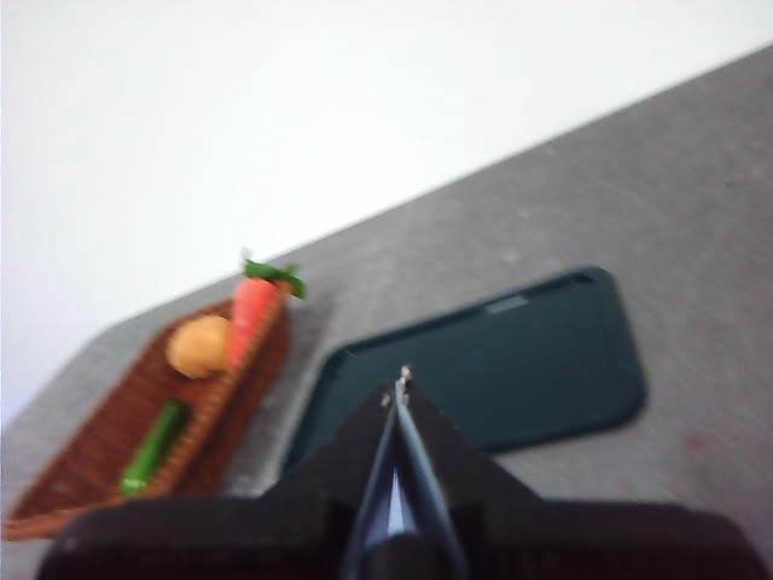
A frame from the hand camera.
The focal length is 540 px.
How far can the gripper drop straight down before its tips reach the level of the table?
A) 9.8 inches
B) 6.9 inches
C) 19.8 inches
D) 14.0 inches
B)
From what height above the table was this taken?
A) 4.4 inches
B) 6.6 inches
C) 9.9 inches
C)
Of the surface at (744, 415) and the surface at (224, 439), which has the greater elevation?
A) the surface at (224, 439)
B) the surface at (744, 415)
A)
